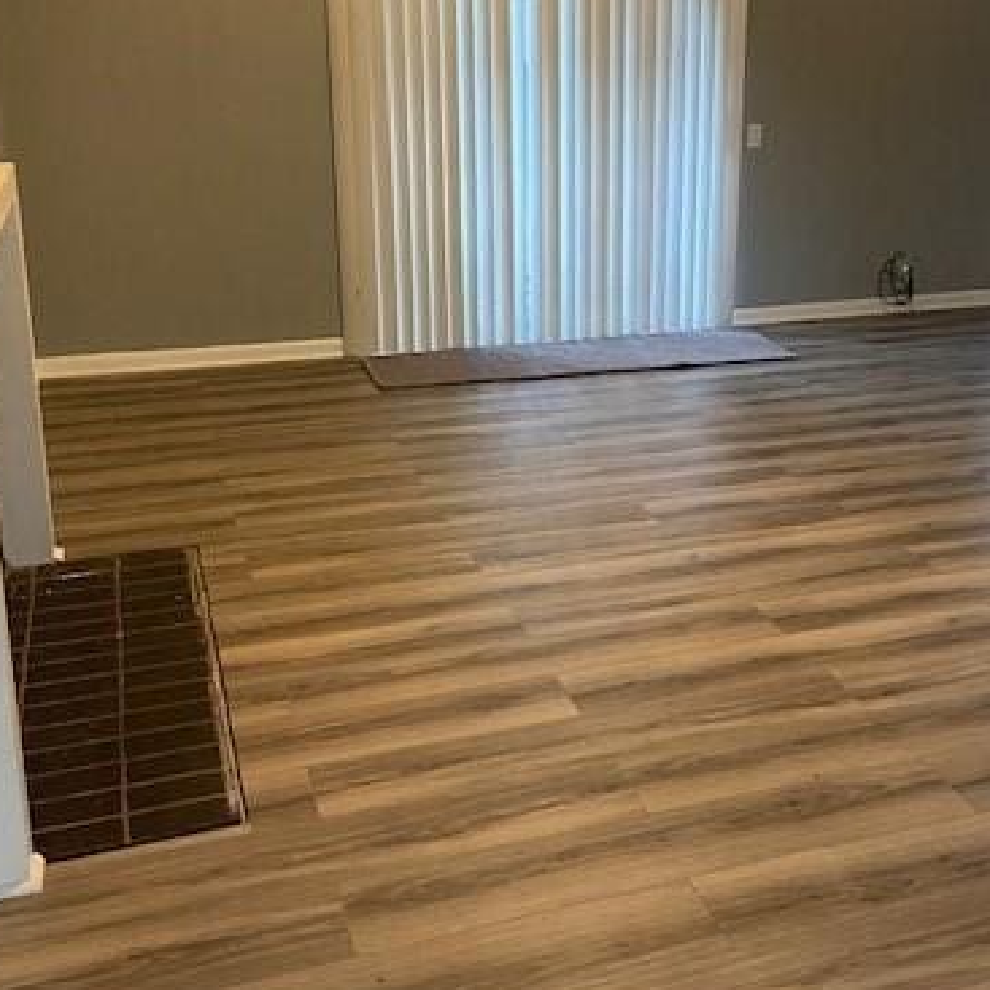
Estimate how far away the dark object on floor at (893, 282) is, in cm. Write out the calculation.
Edge pixels: (897, 250), (897, 307)
Physical size ≈ 29.1 cm
Size in pixels = 307 - 250 = 57 px
Focal length ≈ 1310 px
Depth = focal length × physical size / size in pixels = 1310 × 29.1 / 57 = 668.8 cm
